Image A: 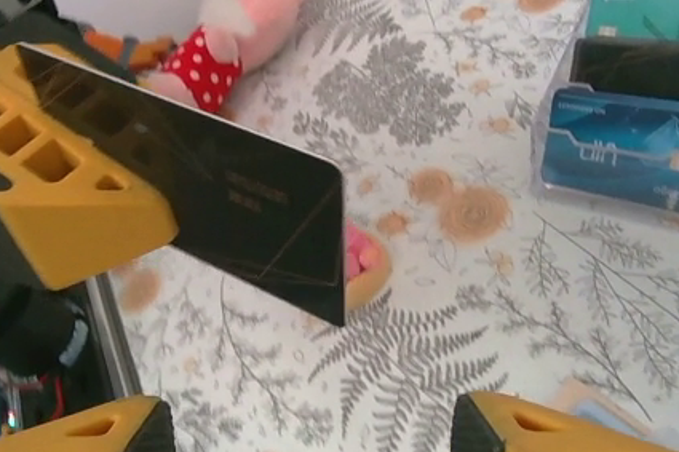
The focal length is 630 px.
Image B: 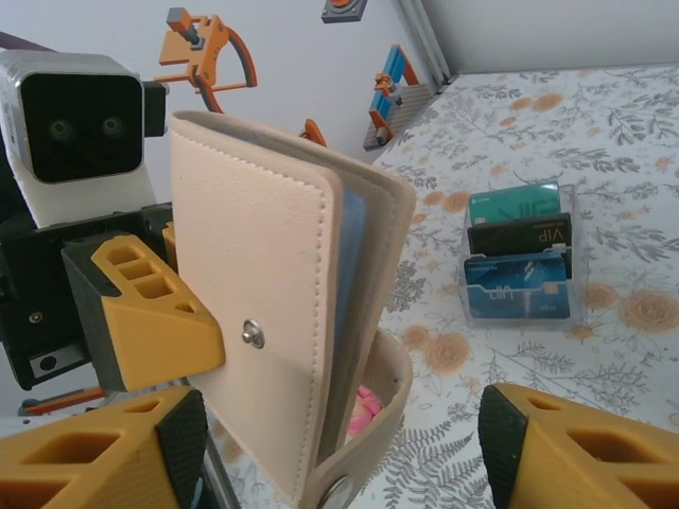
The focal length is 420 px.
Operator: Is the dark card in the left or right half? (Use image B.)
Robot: right
